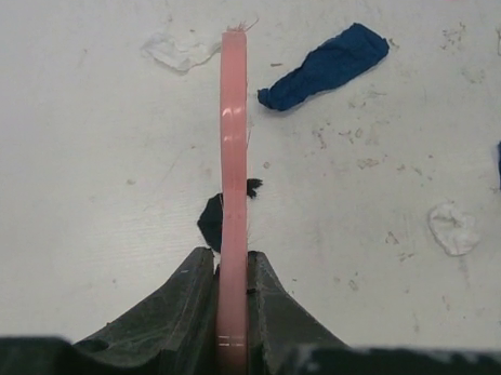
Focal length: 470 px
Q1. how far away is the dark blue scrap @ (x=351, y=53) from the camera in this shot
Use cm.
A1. About 48 centimetres from the camera.

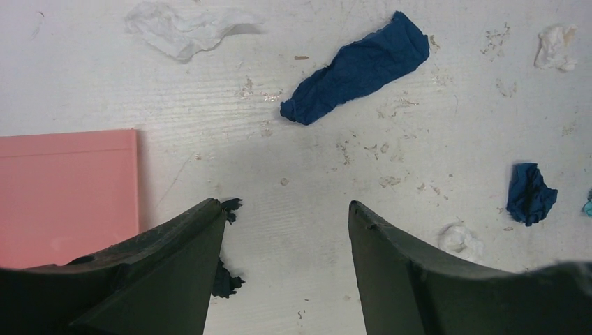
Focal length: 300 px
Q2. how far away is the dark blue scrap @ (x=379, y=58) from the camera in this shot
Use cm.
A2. About 26 centimetres from the camera.

